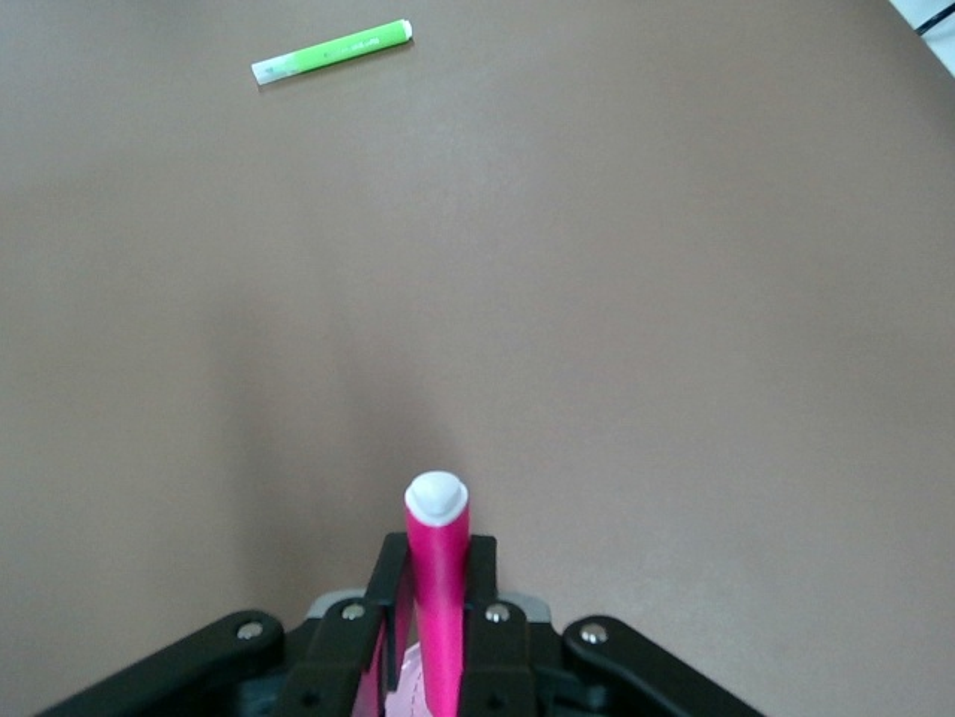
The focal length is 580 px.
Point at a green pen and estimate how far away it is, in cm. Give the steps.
Pixel: (396, 33)
Opposite edges: (255, 74), (411, 28)
Apparent size = sqrt((411 - 255)^2 + (74 - 28)^2) = 163 px
Physical size ≈ 13.0 cm
Distance from the camera = focal length * physical size / apparent size = 580 * 13.0 / 163 = 46.3 cm
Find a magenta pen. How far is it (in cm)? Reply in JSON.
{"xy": [436, 496], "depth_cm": 14.3}
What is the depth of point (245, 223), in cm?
41.2
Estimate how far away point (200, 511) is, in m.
0.341
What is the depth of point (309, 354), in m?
0.373
